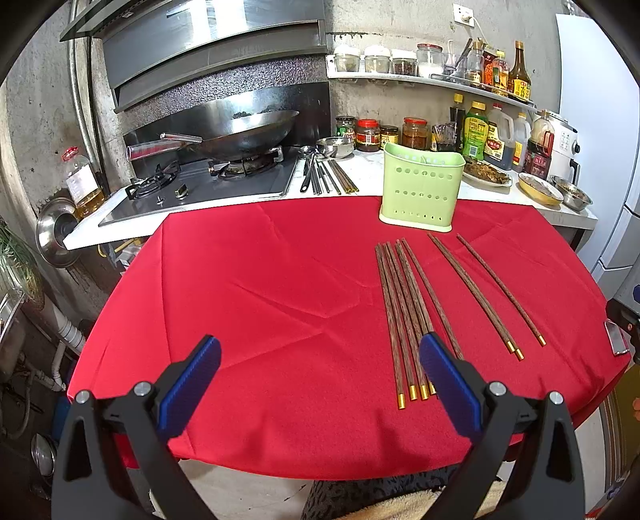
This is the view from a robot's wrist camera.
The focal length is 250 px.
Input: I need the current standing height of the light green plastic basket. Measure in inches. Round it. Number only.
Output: 5
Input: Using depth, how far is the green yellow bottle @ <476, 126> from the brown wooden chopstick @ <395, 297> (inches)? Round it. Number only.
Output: 33
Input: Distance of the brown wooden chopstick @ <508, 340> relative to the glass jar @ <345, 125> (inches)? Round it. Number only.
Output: 31
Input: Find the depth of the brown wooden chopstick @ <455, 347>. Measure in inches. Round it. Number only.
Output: 10
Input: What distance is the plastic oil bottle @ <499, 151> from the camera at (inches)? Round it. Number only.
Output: 27
